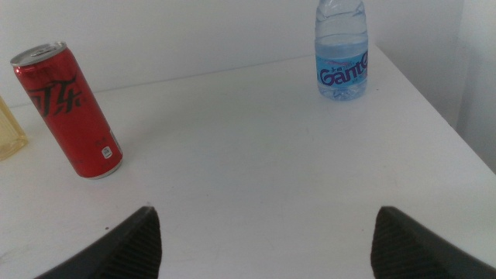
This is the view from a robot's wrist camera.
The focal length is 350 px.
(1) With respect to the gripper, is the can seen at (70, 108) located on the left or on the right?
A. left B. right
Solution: A
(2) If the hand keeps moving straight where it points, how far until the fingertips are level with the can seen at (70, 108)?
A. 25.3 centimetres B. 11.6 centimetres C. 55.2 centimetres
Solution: A
